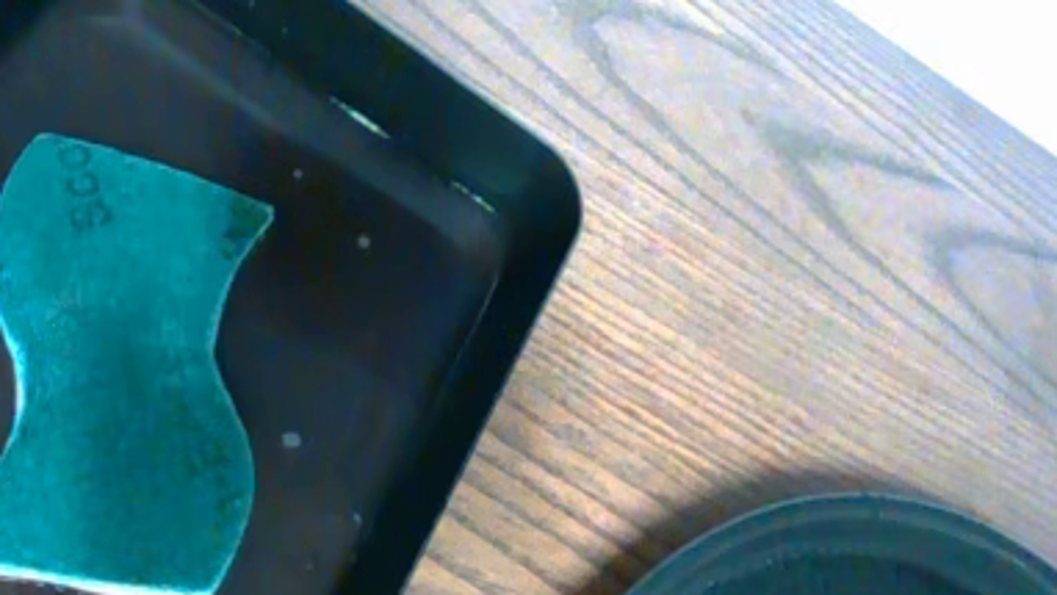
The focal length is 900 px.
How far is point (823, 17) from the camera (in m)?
0.422
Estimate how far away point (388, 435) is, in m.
0.284
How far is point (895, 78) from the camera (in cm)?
43.0
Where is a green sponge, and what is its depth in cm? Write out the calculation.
Position in the image: (114, 369)
Opposite edges: (81, 591), (157, 160)
Size in the image = √((157 - 81)² + (591 - 160)²) = 438 px
Real size ≈ 11.5 cm
Distance from the camera = focal length × real size / size in the image = 900 × 11.5 / 438 = 23.6 cm
